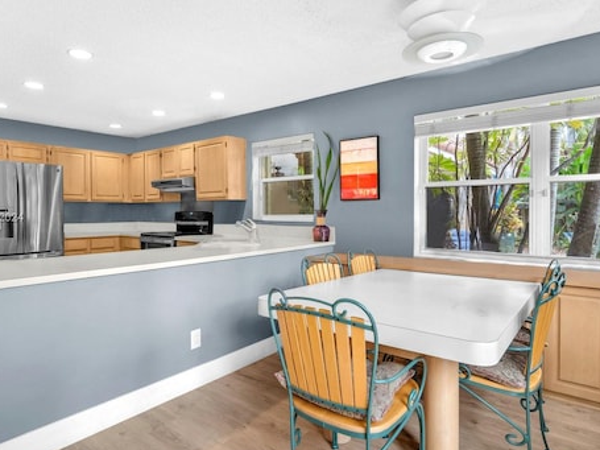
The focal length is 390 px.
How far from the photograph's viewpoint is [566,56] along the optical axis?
2849 millimetres

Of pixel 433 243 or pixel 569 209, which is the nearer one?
pixel 569 209

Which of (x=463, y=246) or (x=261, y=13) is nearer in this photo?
(x=261, y=13)

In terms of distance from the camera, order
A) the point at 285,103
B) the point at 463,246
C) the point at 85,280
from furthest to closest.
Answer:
1. the point at 285,103
2. the point at 463,246
3. the point at 85,280

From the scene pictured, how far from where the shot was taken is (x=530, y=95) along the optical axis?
2984 millimetres

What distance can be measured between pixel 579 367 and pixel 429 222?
59.1 inches

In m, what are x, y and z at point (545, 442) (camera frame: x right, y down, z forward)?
(1.19, 1.06, 2.02)

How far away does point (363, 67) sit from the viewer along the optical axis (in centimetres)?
325

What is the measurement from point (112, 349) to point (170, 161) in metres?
3.60

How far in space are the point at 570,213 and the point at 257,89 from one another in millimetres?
2766

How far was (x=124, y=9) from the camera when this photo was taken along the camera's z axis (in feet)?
7.13

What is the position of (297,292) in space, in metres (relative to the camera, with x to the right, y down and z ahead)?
(-0.02, 0.36, 2.11)

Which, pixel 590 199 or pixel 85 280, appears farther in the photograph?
pixel 590 199

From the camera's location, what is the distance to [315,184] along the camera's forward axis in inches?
165

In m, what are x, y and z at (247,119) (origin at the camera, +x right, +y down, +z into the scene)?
(-0.66, -1.29, 4.73)

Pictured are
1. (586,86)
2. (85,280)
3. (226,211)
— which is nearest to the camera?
(85,280)

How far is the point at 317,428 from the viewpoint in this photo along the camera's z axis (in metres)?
2.22

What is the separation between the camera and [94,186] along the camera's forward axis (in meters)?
5.50

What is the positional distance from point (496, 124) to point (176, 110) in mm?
3293

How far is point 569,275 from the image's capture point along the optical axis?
2.62 meters

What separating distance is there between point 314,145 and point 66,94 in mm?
2549

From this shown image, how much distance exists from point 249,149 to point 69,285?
3.09 meters

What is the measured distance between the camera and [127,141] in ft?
20.2
